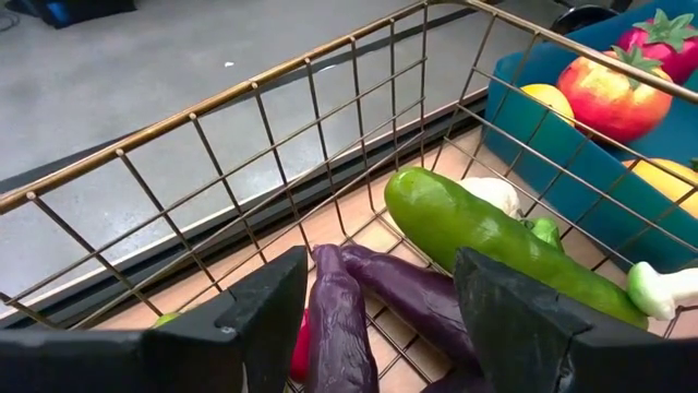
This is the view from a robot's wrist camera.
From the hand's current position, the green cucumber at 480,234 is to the right.
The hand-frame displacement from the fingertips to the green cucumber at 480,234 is 5.4 cm right, 2.1 cm down and 6.4 cm forward.
